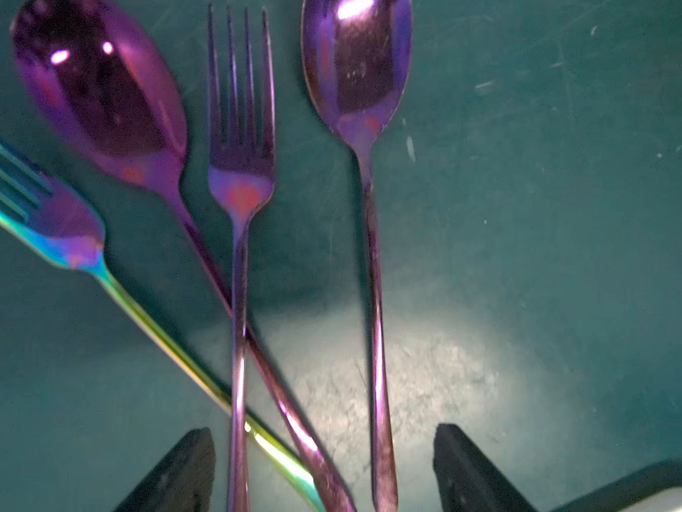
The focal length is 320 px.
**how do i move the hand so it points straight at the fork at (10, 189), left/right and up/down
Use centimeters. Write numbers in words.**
Left eleven centimetres, up five centimetres.

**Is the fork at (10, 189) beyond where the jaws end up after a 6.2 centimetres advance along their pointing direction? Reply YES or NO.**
NO.

